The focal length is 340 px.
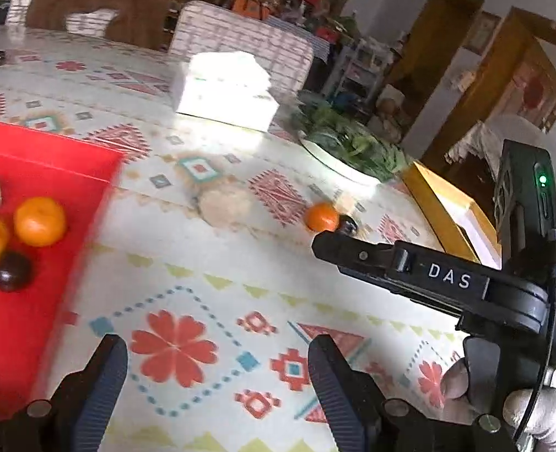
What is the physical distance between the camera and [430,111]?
2953 millimetres

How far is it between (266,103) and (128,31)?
59.2 centimetres

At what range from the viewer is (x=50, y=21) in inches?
25.51

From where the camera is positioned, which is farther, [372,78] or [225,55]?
[372,78]

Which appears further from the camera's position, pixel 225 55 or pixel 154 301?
pixel 225 55

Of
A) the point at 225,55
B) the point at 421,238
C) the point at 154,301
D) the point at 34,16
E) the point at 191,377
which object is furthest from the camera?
the point at 34,16

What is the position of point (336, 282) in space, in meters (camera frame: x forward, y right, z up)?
(0.317, 0.056, -0.053)

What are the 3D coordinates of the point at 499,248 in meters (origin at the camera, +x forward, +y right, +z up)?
(0.625, 0.489, -0.038)

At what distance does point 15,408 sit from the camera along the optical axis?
4.47 inches

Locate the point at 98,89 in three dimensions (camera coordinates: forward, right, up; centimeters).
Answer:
(39.7, -24.0, 19.7)

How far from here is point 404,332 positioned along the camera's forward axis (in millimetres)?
311

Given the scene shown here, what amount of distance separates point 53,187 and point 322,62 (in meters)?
3.108

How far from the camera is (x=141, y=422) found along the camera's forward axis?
14.9 centimetres

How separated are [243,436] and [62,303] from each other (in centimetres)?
12.8

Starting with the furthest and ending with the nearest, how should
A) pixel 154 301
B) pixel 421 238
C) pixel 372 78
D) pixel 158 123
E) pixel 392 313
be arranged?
1. pixel 372 78
2. pixel 421 238
3. pixel 158 123
4. pixel 392 313
5. pixel 154 301

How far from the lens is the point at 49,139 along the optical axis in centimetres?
23.0

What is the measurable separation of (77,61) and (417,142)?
3.170 metres

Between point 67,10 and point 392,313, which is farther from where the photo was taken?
point 67,10

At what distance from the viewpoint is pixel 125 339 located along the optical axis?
0.591 ft

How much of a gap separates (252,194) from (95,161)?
16.6cm

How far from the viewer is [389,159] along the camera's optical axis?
21.45 inches

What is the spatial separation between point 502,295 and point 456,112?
10.051ft

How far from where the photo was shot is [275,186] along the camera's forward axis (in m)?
0.395
